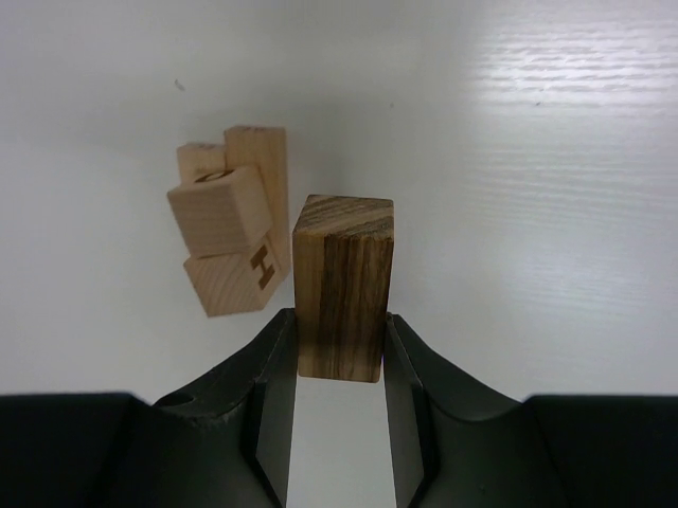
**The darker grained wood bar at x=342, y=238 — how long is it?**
About 65 millimetres.

